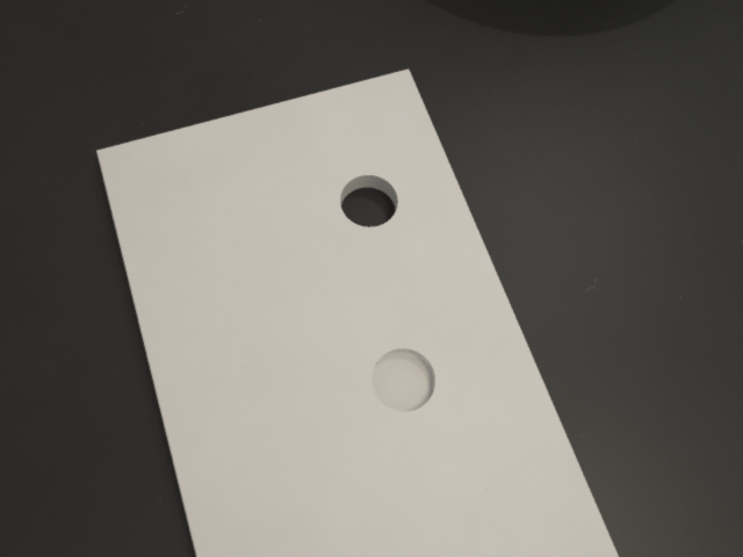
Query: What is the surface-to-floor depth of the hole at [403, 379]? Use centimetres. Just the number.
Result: 0.5
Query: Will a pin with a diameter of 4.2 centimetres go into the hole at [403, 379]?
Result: no
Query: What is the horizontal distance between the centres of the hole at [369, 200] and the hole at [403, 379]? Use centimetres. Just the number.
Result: 7.6
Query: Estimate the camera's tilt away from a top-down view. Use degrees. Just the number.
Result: 20
